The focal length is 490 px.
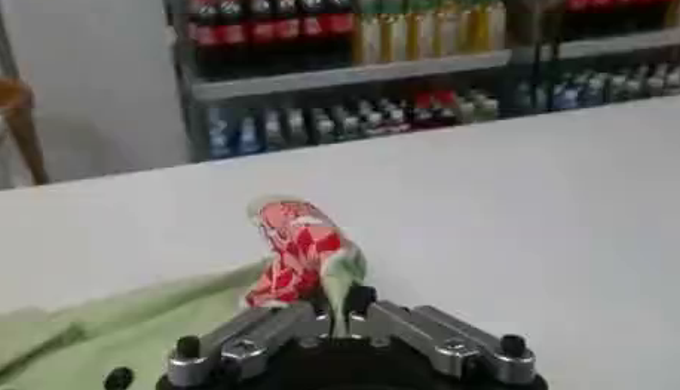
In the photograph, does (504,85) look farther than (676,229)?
Yes

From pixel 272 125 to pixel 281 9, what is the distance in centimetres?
30.4

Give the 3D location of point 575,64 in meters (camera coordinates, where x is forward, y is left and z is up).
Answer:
(1.687, -0.791, 0.442)

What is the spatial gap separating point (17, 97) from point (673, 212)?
1.421 m

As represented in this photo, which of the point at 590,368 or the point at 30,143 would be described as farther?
the point at 30,143

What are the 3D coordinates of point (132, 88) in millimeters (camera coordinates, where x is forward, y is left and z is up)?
(1732, 760, 392)

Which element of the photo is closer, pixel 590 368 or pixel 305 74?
pixel 590 368

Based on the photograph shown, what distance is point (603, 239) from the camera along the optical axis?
40.1 centimetres

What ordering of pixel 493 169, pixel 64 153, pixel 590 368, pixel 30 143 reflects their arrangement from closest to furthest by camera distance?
1. pixel 590 368
2. pixel 493 169
3. pixel 30 143
4. pixel 64 153

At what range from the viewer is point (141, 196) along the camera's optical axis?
50.8cm

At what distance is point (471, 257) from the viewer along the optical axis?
387 millimetres

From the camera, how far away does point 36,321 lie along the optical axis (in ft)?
1.083

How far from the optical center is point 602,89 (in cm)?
154.0

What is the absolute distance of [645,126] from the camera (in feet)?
2.031

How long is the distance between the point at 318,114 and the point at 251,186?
3.166 ft

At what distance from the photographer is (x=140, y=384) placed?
28.0 centimetres

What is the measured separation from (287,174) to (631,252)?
0.325 m

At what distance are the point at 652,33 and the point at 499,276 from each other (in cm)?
151.3

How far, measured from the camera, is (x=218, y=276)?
0.362 m

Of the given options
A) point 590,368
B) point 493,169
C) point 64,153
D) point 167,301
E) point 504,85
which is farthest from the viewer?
point 64,153

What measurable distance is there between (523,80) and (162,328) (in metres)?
1.324

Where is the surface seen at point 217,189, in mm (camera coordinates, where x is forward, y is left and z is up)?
(517, 131, 6)

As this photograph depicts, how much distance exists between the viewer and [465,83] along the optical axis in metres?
1.629
